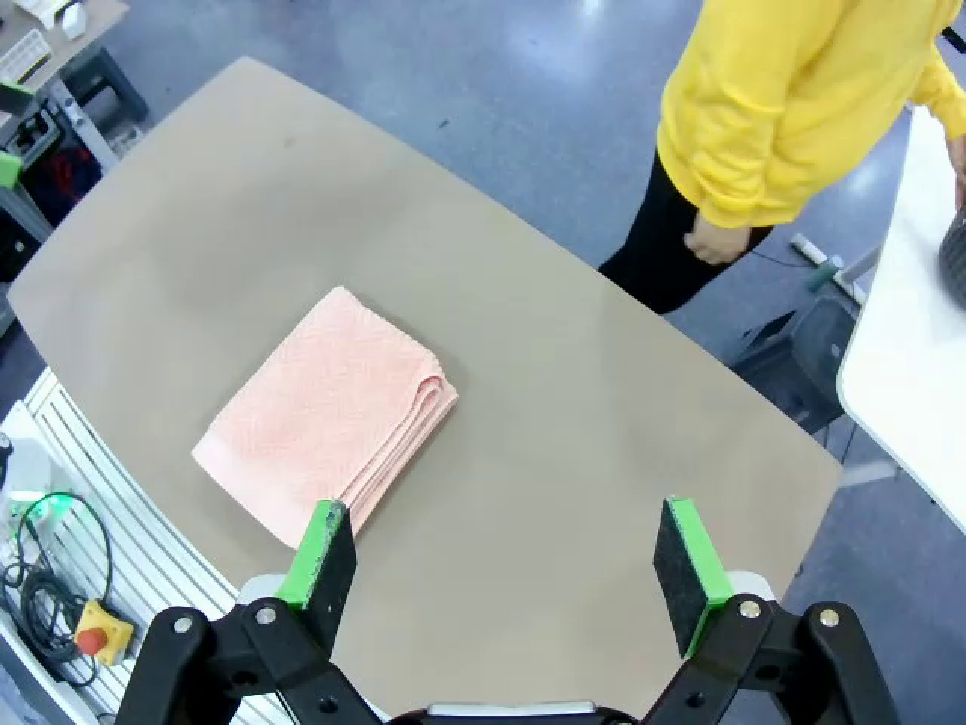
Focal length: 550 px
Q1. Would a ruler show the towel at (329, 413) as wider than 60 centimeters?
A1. no

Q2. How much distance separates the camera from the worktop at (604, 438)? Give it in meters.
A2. approx. 0.648 meters

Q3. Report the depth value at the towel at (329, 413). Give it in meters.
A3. approx. 0.579 meters

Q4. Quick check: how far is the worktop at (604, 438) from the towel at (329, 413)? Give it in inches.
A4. approx. 12.7 inches

